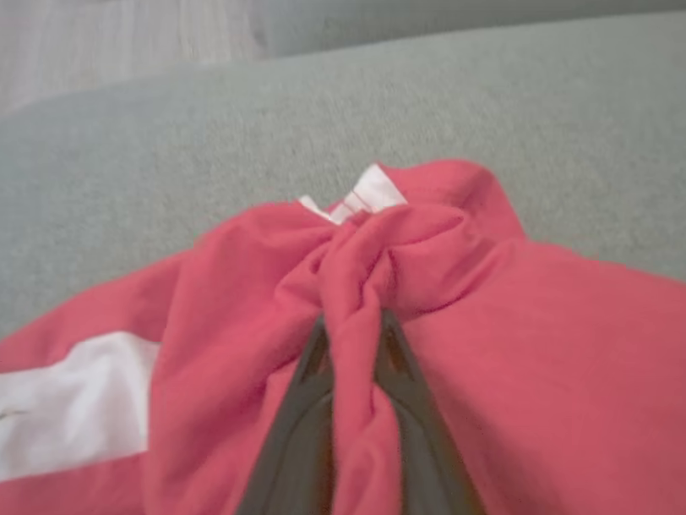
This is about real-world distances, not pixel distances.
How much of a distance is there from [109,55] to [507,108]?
86.9 cm

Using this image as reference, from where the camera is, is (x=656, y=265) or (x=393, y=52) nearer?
(x=656, y=265)

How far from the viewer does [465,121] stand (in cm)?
19.2

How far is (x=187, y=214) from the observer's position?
181 millimetres

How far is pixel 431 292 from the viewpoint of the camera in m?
0.114

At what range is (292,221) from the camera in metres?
0.130

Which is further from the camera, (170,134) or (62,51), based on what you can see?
(62,51)

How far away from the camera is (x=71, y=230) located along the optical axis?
186 millimetres

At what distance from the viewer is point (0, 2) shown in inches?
35.48

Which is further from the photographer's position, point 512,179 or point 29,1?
point 29,1

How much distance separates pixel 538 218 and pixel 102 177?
0.643 feet

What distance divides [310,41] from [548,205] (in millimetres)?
314

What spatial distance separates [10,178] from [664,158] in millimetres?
309

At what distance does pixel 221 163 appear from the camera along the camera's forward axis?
19.4cm

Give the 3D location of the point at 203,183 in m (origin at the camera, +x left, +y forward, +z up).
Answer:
(0.062, 0.189, 0.033)

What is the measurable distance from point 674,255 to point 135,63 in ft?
2.978

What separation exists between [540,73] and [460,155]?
0.235ft

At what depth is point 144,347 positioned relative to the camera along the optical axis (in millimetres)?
125

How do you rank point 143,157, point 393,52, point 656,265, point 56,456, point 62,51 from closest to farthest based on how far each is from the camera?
point 56,456, point 656,265, point 143,157, point 393,52, point 62,51

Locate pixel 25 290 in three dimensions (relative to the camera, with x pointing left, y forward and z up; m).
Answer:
(0.132, 0.172, -0.014)

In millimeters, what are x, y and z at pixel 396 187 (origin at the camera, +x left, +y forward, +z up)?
(-18, 140, 23)

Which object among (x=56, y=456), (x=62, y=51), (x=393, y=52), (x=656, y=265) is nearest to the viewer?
(x=56, y=456)

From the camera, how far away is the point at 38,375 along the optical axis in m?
0.121
